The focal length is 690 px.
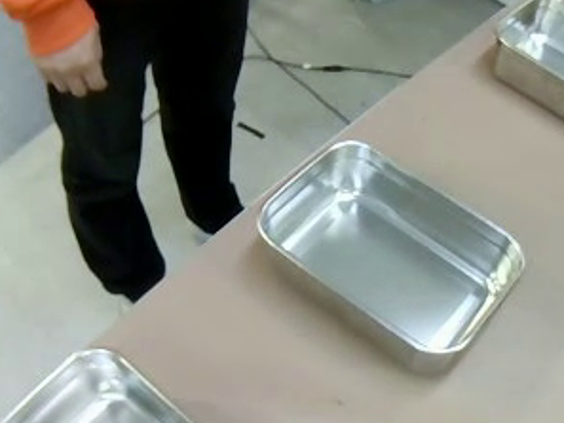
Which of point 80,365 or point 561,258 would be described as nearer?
point 80,365

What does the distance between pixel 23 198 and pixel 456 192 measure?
4.723 feet

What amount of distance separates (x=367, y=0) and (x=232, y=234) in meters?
1.861

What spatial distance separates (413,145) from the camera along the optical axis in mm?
636

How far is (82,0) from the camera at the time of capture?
0.777m

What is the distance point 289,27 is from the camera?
2.155 m

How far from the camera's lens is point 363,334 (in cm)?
50.0

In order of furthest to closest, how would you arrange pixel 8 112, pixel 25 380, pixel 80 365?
pixel 8 112 > pixel 25 380 > pixel 80 365

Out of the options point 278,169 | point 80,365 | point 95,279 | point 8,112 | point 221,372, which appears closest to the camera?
point 80,365

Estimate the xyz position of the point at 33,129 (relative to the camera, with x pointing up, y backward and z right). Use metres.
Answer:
(0.245, -1.914, -0.725)

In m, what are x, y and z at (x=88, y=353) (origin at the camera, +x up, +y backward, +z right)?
(-0.092, -0.444, -0.132)

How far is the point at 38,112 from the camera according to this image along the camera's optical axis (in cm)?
195.6

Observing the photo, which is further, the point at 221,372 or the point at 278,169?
the point at 278,169

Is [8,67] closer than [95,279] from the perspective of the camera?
No

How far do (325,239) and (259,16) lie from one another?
1.763 metres

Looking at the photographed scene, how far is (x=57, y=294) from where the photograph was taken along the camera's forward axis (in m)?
1.592

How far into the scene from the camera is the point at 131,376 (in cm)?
44.3

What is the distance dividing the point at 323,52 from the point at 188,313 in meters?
1.669

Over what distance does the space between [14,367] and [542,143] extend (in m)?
1.280

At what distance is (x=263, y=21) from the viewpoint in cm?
217.5

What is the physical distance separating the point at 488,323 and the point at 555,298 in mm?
66

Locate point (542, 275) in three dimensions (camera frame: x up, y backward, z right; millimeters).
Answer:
(-52, -547, 217)

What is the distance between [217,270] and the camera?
0.546m
